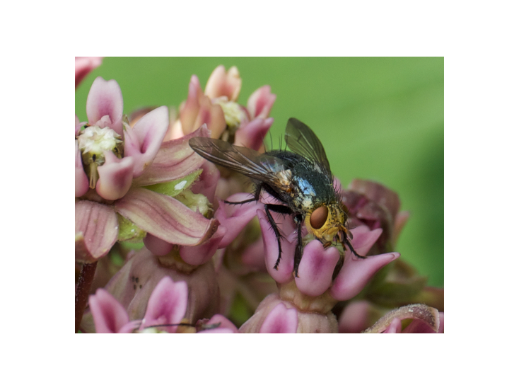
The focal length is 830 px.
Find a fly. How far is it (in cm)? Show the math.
Location: (288, 184)
Edges: (194, 137), (365, 257)
Size in the image = √((365 - 194)² + (257 - 137)²) = 209 px
Physical size ≈ 1.2 cm
Distance = focal length × physical size / size in the image = 830 × 1.2 / 209 = 4.8 cm
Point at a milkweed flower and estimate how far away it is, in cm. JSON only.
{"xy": [131, 178], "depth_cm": 4.4}
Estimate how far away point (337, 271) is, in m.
0.047
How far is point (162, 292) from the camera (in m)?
0.044
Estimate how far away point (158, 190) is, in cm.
4.5
